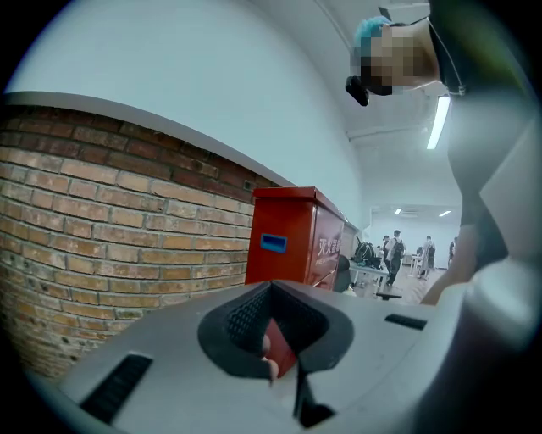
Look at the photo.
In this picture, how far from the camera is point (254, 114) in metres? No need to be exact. Approx. 0.42 metres.
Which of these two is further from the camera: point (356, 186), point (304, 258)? Point (356, 186).
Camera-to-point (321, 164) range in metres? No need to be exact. Approx. 0.87 metres.
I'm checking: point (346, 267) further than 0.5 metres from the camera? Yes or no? Yes.
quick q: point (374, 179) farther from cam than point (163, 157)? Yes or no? Yes.
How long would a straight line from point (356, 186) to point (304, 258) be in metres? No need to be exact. Approx. 2.39 metres.
